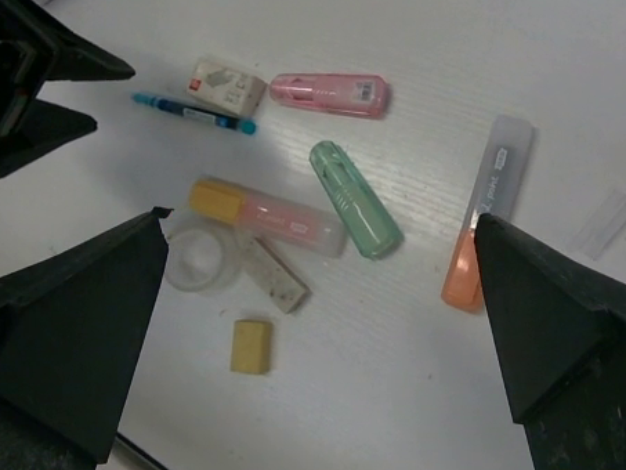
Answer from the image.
What lateral offset do the fingertips have to make up to be aligned with the blue pen at [166, 105]? A rough figure will do.
left: 129 millimeters
In gripper-forward terms, how far away is the pink marker at [332, 93] from the tips? A rough figure will do.
approx. 186 millimeters
How far from the camera would you say the blue pen at [166, 105] is? A rough figure will do.
approx. 416 millimeters
